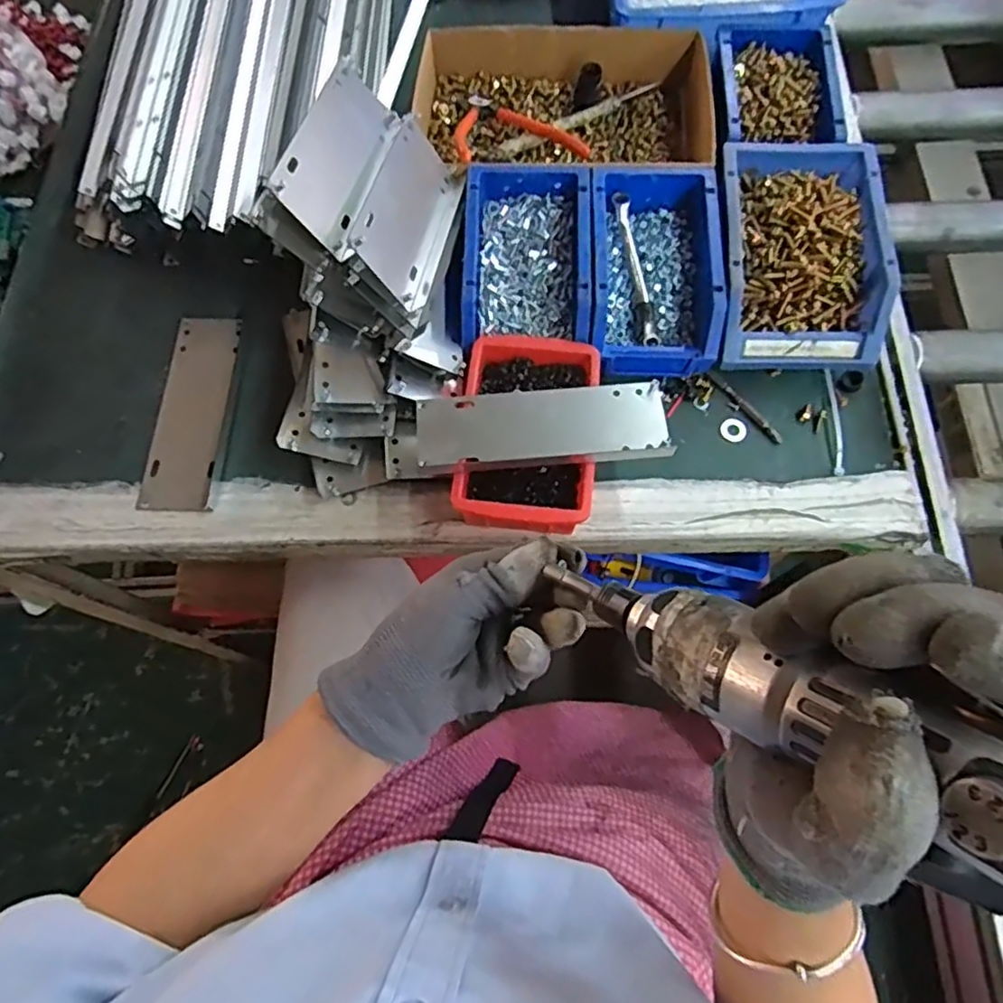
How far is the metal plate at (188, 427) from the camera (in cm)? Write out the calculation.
Edge pixels: (216, 318), (170, 511)
Actual size ≈ 16.6 cm
Size in pixels = √((216 − 170)² + (511 − 318)²) = 198 px
Focal length ≈ 640 px
Distance = focal length × actual size / size in pixels = 640 × 16.6 / 198 = 53.7 cm
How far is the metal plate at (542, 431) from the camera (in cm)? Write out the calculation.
Edge pixels: (416, 437), (665, 417)
Actual size ≈ 18.3 cm
Size in pixels = √((665 − 416)² + (437 − 417)²) = 250 px
Distance = focal length × actual size / size in pixels = 640 × 18.3 / 250 = 46.8 cm
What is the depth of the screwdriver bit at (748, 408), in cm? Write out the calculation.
Edge pixels: (707, 373), (781, 443)
Actual size ≈ 8.4 cm
Size in pixels = √((781 − 707)² + (443 − 373)²) = 102 px
Distance = focal length × actual size / size in pixels = 640 × 8.4 / 102 = 52.7 cm
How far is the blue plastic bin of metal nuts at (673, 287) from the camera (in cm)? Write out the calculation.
Edge pixels: (658, 169), (658, 379)
Actual size ≈ 17.3 cm
Size in pixels = 379 − 169 = 210 px
Distance = focal length × actual size / size in pixels = 640 × 17.3 / 210 = 52.7 cm
